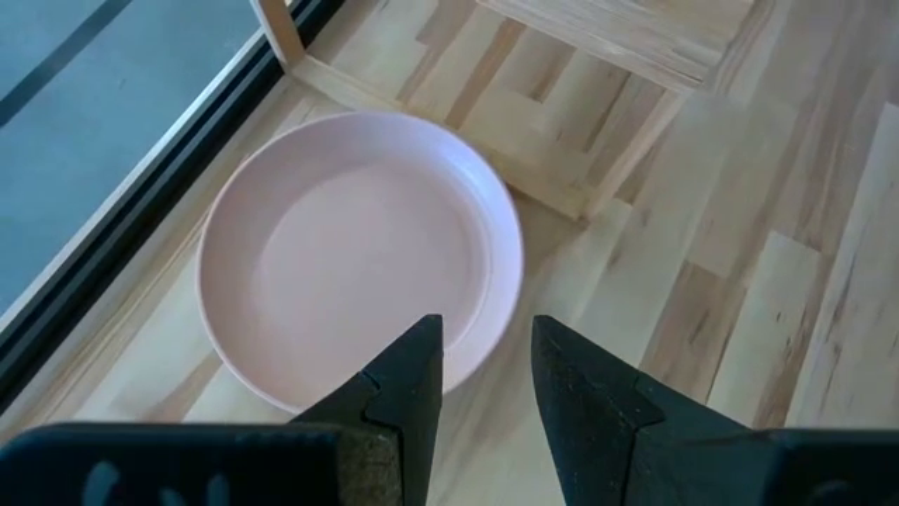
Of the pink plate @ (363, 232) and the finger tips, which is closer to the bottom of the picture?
the finger tips
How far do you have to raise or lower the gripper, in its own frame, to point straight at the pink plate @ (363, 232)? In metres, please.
down: 0.033 meters
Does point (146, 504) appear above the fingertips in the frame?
no
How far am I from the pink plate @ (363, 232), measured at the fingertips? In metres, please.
0.211 meters
